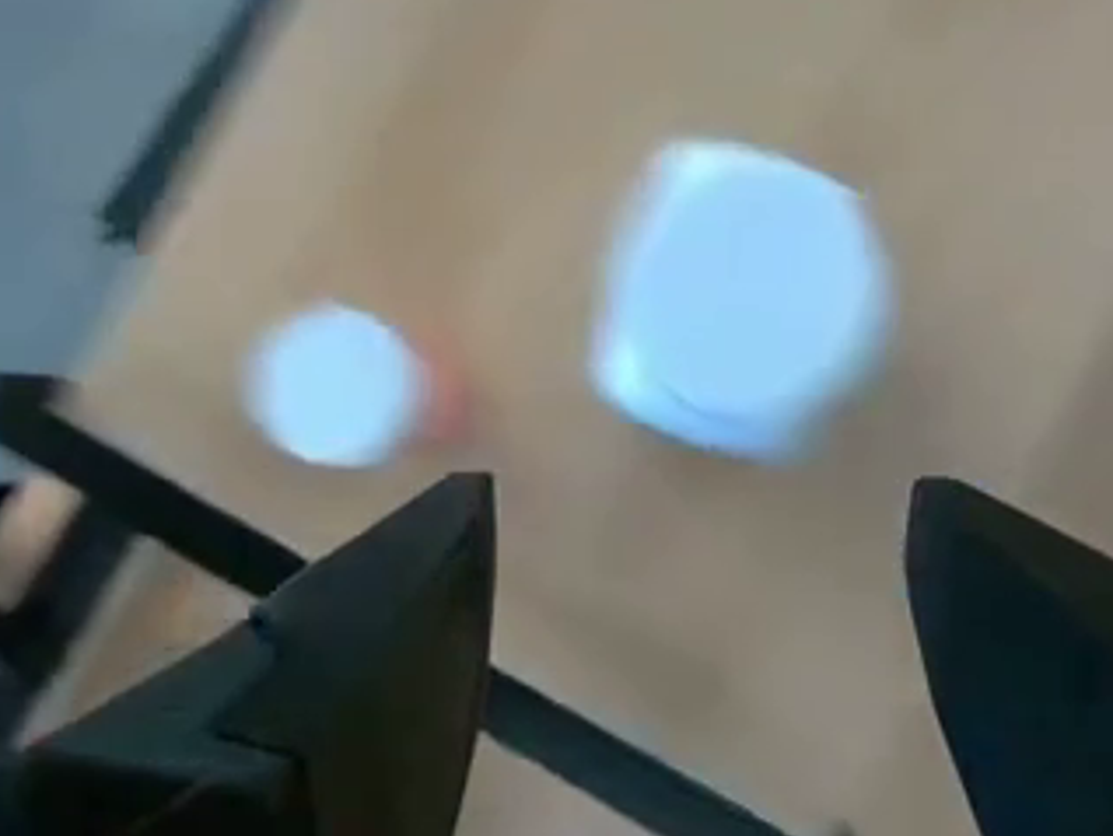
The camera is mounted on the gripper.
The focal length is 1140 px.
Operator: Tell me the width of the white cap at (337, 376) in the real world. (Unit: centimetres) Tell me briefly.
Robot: Measured across, the white cap at (337, 376) comes to 2.8 centimeters.
